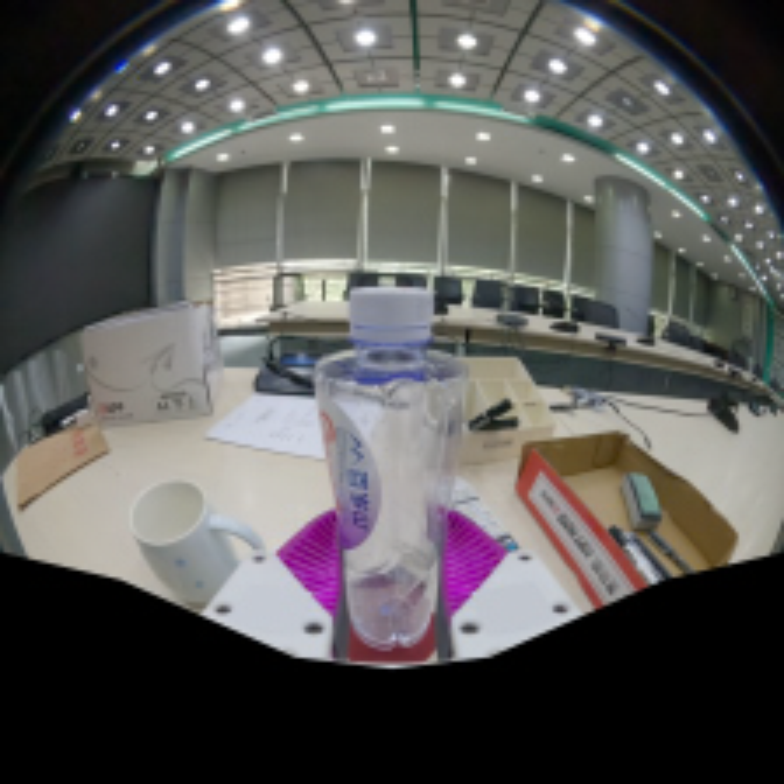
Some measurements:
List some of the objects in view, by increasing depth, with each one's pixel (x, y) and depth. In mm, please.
- white mug: [218, 554], 193 mm
- open cardboard box: [572, 484], 389 mm
- white paper sheet: [278, 425], 525 mm
- beige organizer tray: [491, 379], 565 mm
- black office chair: [488, 292], 4633 mm
- black office chair: [446, 288], 4826 mm
- black office chair: [526, 299], 4870 mm
- black office chair: [554, 302], 5072 mm
- black office chair: [582, 309], 5088 mm

